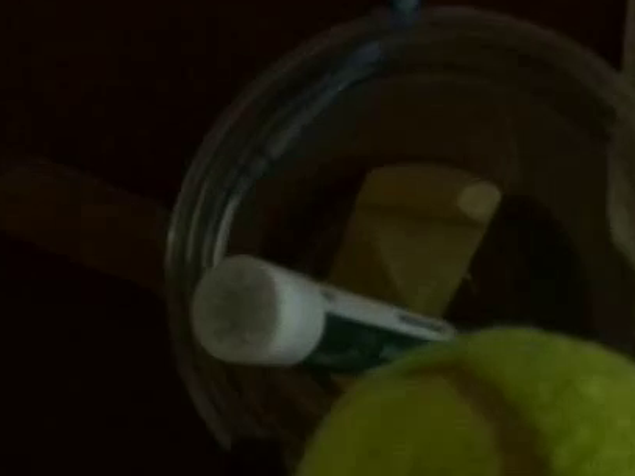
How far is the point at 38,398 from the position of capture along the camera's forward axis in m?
0.306

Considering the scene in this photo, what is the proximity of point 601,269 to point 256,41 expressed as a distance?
11.0cm

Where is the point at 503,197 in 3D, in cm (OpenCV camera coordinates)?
(4.5, -1.0, 28.4)

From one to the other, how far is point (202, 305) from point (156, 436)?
0.362 ft

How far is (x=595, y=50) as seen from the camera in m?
0.309

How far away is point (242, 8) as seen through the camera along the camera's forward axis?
0.315 metres

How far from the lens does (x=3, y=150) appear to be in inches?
12.39

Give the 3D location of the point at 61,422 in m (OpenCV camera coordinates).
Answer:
(-0.069, 0.050, 0.305)

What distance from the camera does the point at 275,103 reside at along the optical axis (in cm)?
28.2

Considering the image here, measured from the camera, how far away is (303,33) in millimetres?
314

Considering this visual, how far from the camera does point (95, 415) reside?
1.001ft

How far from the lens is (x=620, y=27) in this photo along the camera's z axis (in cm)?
30.9

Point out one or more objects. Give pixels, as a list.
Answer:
- clear plastic cup [198, 233]

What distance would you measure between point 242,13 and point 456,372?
0.637 feet

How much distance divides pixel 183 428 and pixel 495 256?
0.309ft
